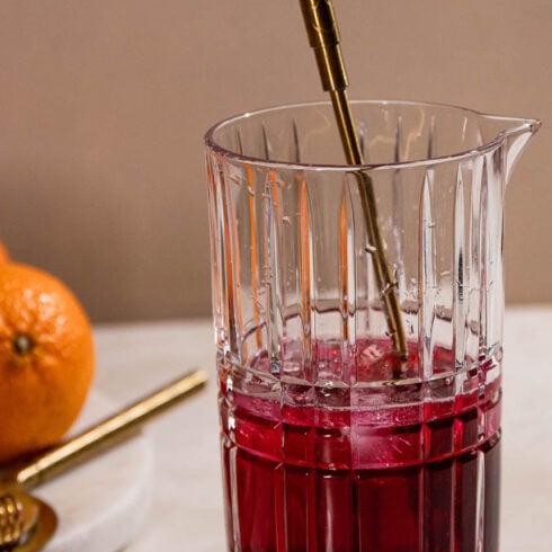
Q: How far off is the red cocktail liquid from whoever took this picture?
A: Approximately 23.2 inches
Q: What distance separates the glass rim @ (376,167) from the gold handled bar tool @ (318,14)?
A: Approximately 2.3 inches
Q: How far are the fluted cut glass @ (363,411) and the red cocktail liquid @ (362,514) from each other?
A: Approximately 1.2 inches
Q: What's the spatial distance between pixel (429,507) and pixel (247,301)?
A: Approximately 3.1 inches
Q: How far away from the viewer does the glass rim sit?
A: Approximately 22.1 inches
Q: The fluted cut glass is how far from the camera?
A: Approximately 23.0 inches
